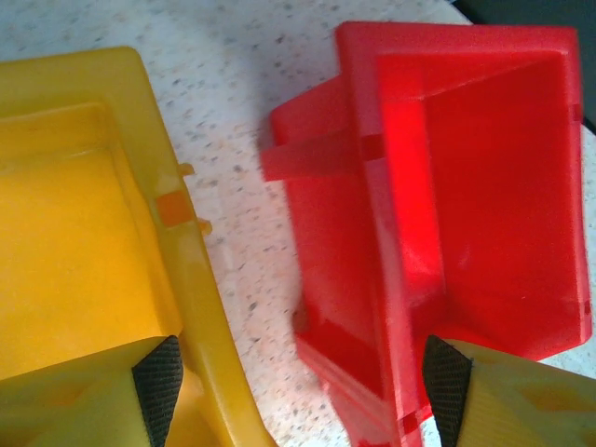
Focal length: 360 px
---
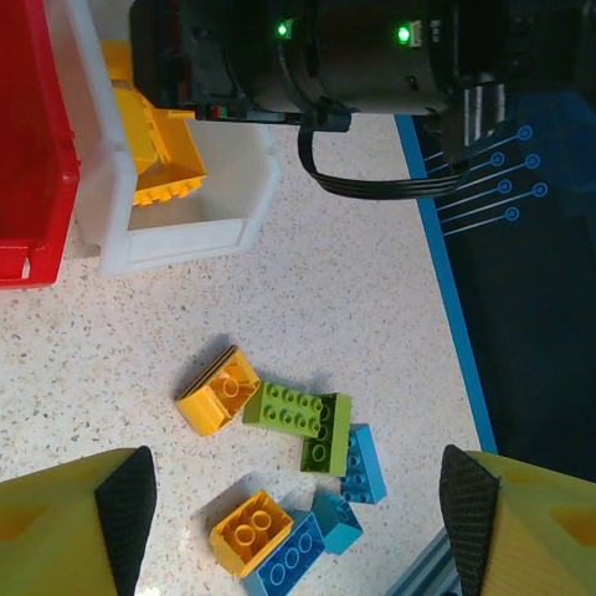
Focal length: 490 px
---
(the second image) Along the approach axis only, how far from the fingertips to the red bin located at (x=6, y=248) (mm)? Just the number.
141
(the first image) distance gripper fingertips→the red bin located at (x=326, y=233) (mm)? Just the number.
60
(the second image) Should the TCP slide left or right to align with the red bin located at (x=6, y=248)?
left
